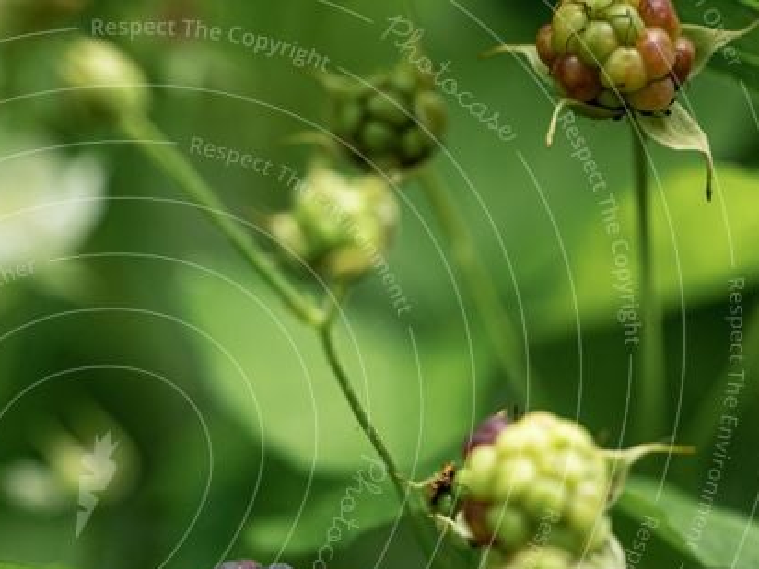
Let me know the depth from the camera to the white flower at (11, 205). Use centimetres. 29 centimetres
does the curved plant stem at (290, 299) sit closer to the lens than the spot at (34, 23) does Yes
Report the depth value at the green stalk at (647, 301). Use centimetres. 24 centimetres
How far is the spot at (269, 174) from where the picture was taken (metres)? 0.27 metres
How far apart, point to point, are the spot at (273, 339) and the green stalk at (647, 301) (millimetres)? 39 millimetres
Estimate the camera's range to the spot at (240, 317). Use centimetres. 26 centimetres
